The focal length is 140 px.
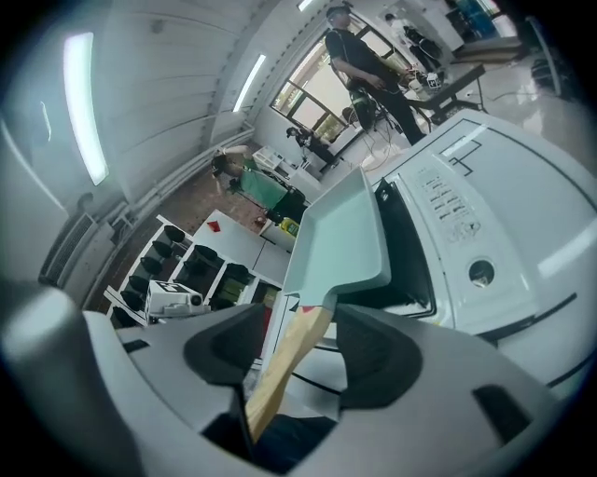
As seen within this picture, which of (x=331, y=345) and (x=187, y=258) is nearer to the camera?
(x=331, y=345)

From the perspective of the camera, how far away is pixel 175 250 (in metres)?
1.57

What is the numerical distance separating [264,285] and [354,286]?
1.90 metres

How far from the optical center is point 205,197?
2.26 metres

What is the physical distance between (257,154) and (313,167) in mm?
1519

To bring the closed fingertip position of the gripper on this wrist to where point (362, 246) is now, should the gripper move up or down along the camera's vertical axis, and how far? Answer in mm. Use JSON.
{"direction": "up", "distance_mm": 42}

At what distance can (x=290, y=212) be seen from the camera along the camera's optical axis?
178.2 centimetres

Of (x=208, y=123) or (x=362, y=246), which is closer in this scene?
(x=362, y=246)

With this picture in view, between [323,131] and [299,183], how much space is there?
1709 mm

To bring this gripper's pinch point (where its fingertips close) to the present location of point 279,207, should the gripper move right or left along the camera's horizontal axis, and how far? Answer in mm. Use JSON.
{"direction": "left", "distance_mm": 250}

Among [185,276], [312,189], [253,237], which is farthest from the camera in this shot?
[312,189]

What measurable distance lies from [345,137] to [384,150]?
164.3 centimetres

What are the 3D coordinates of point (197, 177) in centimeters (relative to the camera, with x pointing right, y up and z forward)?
(-202.7, 117.6, 230.2)

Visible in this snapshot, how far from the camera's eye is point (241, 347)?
0.219ft

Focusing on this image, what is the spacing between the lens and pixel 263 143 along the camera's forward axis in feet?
11.99

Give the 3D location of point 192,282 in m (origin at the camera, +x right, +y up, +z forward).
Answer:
(-1.159, -0.493, 1.269)

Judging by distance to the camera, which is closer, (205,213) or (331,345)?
(331,345)

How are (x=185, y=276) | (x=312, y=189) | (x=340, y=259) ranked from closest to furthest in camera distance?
(x=340, y=259) < (x=185, y=276) < (x=312, y=189)

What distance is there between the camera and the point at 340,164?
303.2 centimetres

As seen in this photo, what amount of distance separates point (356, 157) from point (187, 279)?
10.962 feet

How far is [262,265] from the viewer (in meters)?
1.79

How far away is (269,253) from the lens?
1.93 meters

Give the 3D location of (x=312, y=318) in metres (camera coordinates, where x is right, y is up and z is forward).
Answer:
(0.011, -0.074, 0.118)

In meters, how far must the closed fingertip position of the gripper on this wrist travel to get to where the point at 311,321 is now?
0.03

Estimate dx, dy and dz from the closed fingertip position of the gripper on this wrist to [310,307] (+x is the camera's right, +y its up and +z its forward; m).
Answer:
(0.017, -0.018, 0.026)

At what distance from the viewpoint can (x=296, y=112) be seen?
3.05 meters

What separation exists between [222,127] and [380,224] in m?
3.96
